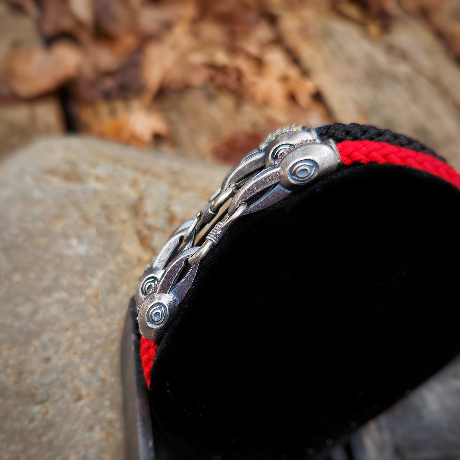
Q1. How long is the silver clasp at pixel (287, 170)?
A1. 2.4 centimeters

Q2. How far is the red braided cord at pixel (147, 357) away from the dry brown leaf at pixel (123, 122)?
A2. 18.0 centimeters

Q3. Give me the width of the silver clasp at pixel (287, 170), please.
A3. 1.0 centimeters

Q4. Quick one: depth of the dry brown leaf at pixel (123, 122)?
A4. 29.4 centimeters

